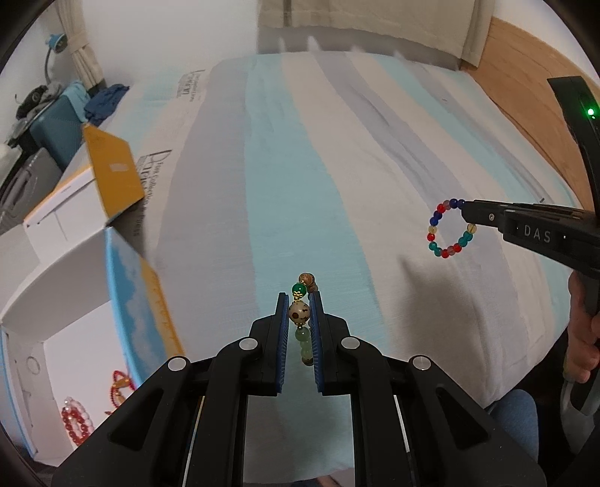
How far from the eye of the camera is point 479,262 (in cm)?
29.4

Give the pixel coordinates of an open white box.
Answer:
(56, 292)

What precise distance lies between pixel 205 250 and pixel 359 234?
21.7 centimetres

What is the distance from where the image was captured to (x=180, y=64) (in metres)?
0.730

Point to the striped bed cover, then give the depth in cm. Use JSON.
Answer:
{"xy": [338, 150], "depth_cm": 43.1}

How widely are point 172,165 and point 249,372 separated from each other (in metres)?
0.480

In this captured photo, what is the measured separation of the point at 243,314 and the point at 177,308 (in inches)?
3.56

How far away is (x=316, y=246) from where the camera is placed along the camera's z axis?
1.015ft

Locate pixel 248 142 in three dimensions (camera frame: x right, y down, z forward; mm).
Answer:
(-105, -219, 447)

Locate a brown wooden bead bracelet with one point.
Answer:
(300, 313)

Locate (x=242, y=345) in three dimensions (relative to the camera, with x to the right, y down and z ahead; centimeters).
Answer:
(-2.0, 3.5, 7.5)

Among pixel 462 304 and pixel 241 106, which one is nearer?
pixel 462 304

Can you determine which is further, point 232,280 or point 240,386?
point 232,280

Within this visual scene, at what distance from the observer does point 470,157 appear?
45.6 centimetres

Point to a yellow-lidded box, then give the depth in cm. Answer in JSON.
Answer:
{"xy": [113, 176], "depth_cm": 21.6}

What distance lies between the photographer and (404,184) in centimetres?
37.7

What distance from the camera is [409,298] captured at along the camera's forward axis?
270mm

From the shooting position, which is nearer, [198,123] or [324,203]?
[324,203]

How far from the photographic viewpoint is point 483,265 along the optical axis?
0.291m

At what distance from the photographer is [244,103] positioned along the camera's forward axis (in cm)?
56.3

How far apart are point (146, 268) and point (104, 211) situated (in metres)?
0.098
